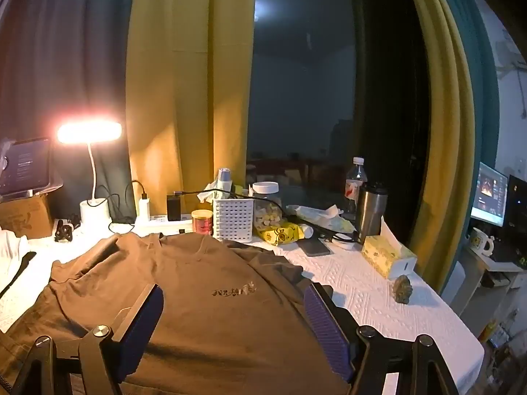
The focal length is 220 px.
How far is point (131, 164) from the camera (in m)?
0.550
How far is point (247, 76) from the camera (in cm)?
43.1
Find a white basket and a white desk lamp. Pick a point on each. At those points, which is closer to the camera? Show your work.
White basket: pixel (233, 214), depth: about 51.9 cm
White desk lamp: pixel (97, 131), depth: about 40.9 cm
Depths: 40.9 < 51.9
Closer to the camera: white desk lamp
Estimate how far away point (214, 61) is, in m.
0.432
